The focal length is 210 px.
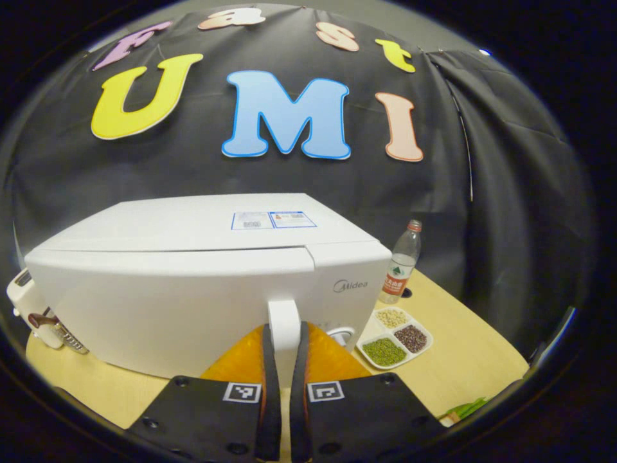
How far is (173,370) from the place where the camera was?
0.150 meters

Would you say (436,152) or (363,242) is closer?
(363,242)

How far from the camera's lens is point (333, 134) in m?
0.510

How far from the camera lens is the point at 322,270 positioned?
146mm

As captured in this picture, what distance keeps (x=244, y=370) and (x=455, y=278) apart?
1.056 metres

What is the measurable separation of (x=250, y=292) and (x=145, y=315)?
9.8 centimetres

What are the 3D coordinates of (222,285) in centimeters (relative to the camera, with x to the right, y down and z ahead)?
(-5.8, 4.2, 12.6)

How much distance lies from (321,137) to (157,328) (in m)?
0.566

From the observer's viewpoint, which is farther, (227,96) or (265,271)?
(227,96)

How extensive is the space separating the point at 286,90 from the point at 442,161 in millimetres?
633

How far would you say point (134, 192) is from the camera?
36.1cm

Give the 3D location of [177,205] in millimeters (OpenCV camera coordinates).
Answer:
(-190, -45, 255)

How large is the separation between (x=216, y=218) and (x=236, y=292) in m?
0.114

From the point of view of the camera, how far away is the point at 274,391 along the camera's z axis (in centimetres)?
6.3

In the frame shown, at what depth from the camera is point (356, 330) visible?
0.202 metres

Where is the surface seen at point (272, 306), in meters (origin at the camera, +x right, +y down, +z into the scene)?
(-0.025, 0.062, 0.139)

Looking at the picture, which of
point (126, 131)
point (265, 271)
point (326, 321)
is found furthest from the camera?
point (126, 131)

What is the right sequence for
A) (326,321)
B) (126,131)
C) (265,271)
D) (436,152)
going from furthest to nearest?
(436,152)
(126,131)
(326,321)
(265,271)

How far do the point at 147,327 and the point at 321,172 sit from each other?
20.85 inches

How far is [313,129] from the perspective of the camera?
1.611 ft

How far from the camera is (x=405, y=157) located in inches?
23.45

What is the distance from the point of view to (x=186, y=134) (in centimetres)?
38.4

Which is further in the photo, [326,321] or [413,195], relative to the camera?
[413,195]
